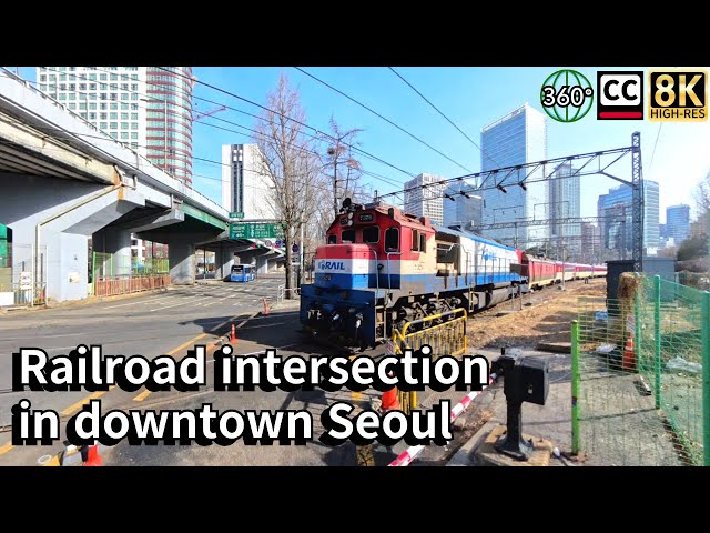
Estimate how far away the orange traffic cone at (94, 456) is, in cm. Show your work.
Edge pixels: (93, 444), (93, 466)
Physical size ≈ 24.1 cm
Size in the image = 466 − 444 = 22 px
Focal length ≈ 330 px
Distance = focal length × physical size / size in the image = 330 × 24.1 / 22 = 361.5 cm
